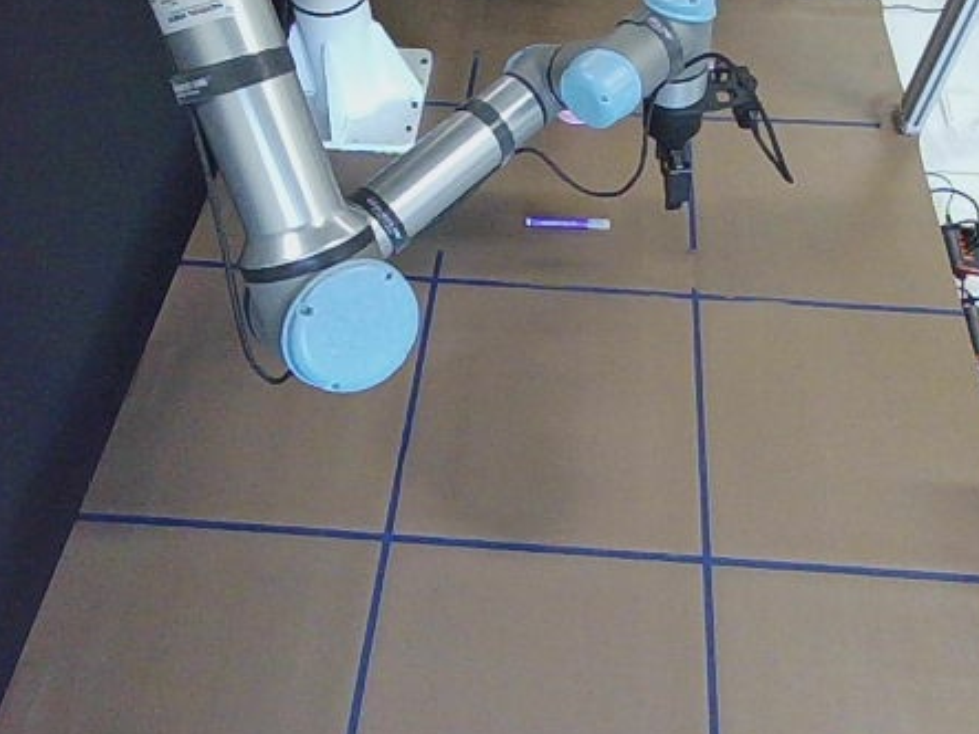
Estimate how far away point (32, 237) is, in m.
1.04
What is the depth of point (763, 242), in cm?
130.0
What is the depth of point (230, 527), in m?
1.03
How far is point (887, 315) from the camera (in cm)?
121.9
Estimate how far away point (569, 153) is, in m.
1.42
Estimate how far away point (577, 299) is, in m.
1.23
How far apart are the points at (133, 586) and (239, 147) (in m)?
0.64
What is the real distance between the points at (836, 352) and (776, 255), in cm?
18.9
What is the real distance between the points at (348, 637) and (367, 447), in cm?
24.3
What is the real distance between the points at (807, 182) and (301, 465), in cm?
92.1
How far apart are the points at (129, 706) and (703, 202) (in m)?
1.05
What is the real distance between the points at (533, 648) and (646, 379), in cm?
39.3
